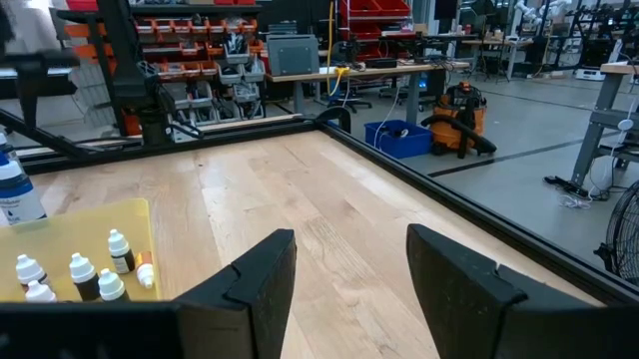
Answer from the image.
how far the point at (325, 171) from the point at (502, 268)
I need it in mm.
497 millimetres
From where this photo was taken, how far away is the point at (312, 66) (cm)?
229.8 centimetres
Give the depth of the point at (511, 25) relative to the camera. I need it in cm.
434.3 centimetres
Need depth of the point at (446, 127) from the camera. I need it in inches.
108.6 inches
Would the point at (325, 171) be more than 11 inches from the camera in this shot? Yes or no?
yes
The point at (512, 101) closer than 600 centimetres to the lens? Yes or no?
yes
